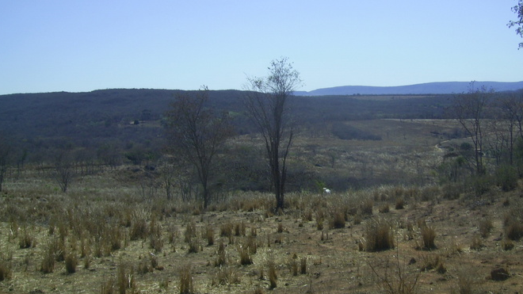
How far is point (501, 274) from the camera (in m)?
7.250
